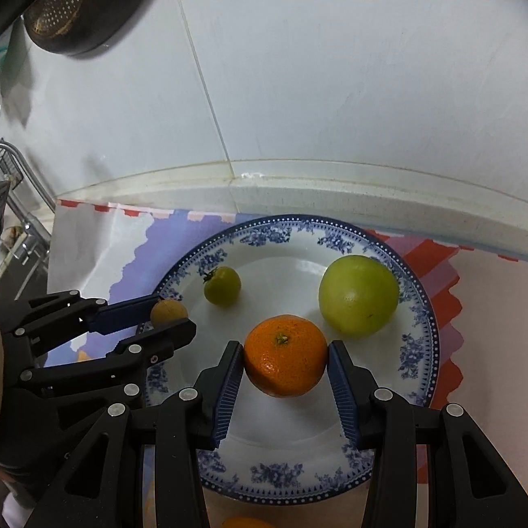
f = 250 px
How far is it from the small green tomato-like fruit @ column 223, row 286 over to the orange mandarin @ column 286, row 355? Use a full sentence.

The actual distance between the small green tomato-like fruit @ column 223, row 286 and the orange mandarin @ column 286, row 355 is close to 8.9 centimetres.

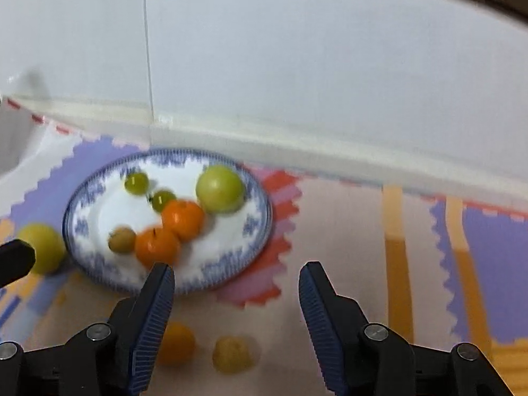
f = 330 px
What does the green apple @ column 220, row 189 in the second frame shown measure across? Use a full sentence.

A gripper closing on the green apple @ column 220, row 189 in the second frame shown needs an opening of about 5.0 centimetres.

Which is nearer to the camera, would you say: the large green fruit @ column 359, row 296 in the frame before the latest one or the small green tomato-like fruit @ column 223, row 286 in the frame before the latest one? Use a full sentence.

The large green fruit @ column 359, row 296 in the frame before the latest one and the small green tomato-like fruit @ column 223, row 286 in the frame before the latest one differ in depth, and the closer of them is the large green fruit.

